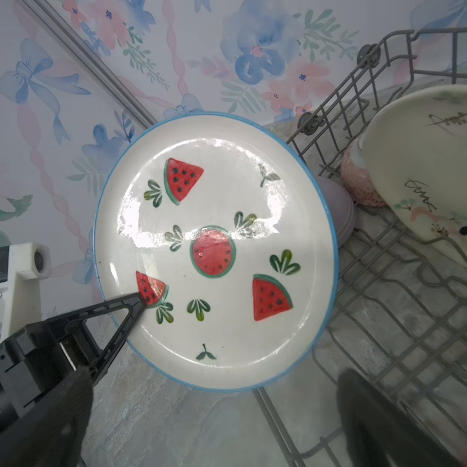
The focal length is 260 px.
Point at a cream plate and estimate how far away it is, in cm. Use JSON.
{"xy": [215, 236], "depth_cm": 21.4}
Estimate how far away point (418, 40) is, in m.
0.394
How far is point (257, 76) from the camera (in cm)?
54.0
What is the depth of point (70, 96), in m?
0.639
